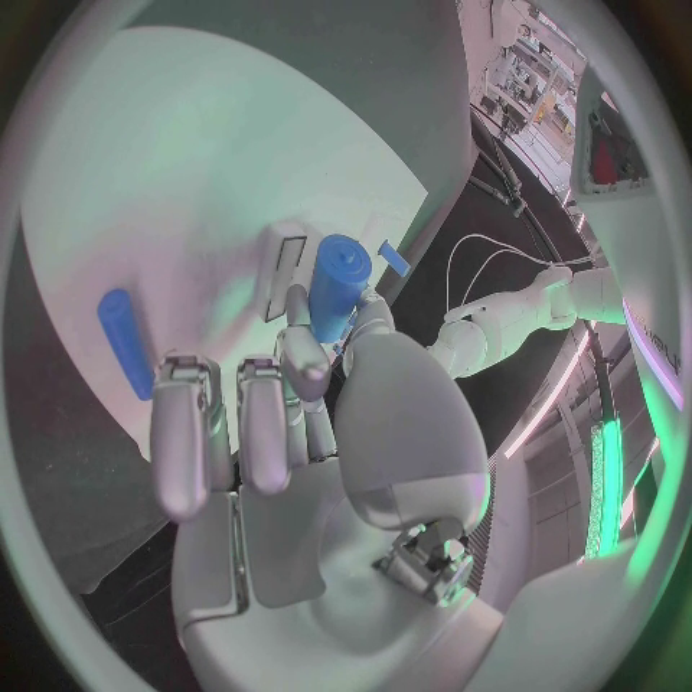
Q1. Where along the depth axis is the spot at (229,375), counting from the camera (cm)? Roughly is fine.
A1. I'd say 15 centimeters.

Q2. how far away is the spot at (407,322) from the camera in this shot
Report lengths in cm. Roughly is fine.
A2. I'd estimate 77 centimeters.

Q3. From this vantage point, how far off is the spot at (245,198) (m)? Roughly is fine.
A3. It's roughly 0.08 meters from the lens.

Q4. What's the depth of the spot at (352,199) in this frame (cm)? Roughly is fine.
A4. Roughly 14 centimeters from the viewpoint.

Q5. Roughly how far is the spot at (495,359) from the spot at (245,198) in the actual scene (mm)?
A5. About 431 millimeters apart.

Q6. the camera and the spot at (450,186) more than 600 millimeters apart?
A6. no

